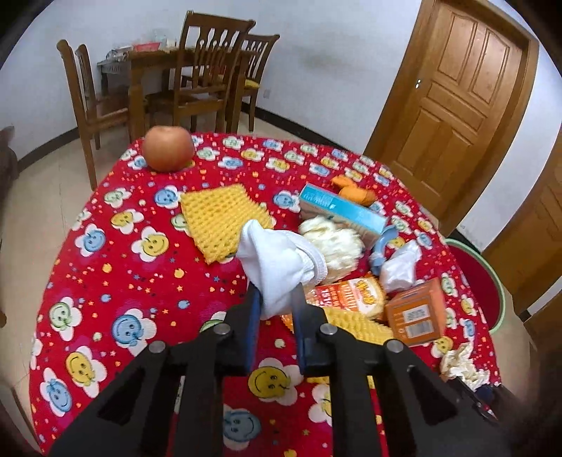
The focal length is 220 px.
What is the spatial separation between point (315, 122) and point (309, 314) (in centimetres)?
195.2

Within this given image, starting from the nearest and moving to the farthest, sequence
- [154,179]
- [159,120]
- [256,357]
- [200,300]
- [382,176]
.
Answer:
[256,357] < [200,300] < [154,179] < [382,176] < [159,120]

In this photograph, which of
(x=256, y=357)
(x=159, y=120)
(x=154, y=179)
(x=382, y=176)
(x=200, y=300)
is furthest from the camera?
(x=159, y=120)

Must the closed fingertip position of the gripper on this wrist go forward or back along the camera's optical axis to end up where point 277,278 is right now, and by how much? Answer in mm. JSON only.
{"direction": "back", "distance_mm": 26}

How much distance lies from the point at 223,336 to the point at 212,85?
1279mm

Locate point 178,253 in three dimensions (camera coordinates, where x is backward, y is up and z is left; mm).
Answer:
(-183, -20, 92)

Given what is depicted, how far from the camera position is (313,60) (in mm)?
1400

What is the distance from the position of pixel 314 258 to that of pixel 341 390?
8.6 cm

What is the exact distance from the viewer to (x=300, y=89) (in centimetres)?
163.0

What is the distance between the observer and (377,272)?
0.688 ft

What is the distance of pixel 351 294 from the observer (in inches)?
6.65

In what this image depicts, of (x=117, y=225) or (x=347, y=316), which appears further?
(x=117, y=225)

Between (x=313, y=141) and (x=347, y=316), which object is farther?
(x=313, y=141)

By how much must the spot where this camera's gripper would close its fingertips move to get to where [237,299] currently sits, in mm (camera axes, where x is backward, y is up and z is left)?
(-39, -20, 33)

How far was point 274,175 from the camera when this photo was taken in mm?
306

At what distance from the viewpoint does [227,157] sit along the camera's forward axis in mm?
317

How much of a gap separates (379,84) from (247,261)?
1.741m

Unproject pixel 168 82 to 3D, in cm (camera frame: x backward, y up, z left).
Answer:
(-165.4, 159.3, 117.0)

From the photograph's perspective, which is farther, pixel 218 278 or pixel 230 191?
pixel 230 191

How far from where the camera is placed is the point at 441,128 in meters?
1.205

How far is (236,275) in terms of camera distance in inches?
7.28

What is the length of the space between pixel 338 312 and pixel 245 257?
7.9cm

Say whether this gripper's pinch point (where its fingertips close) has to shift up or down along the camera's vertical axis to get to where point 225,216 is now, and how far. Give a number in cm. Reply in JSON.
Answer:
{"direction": "up", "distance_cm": 5.0}

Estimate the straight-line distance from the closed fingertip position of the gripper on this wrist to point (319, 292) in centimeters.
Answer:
5.2

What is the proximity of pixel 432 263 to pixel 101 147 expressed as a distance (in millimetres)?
2081

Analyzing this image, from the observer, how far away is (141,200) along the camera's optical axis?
217 mm

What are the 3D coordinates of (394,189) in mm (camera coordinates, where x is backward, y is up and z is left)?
(-382, 86, -232)
